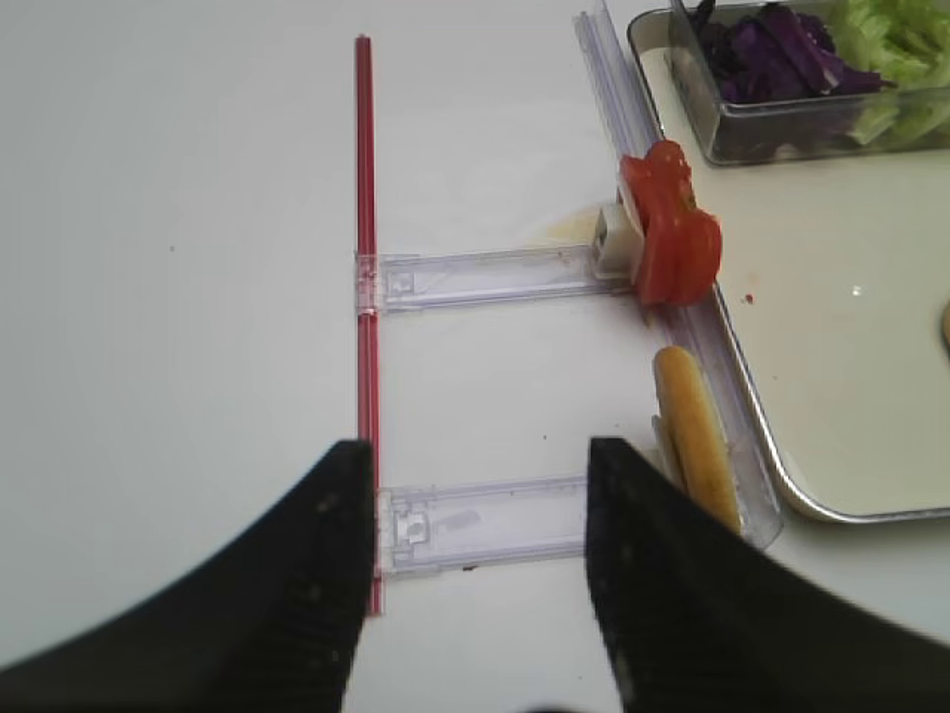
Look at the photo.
Operator: distance from fingertips to the tray at (836, 285), in centimetres? Roughly is fine. Number only.
Robot: 35
